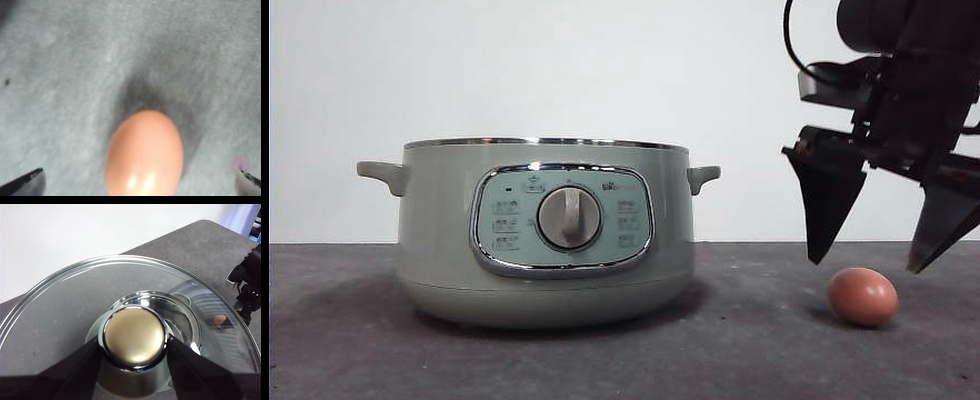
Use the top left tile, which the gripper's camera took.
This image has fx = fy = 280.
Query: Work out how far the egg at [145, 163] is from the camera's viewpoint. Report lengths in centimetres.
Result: 14.5
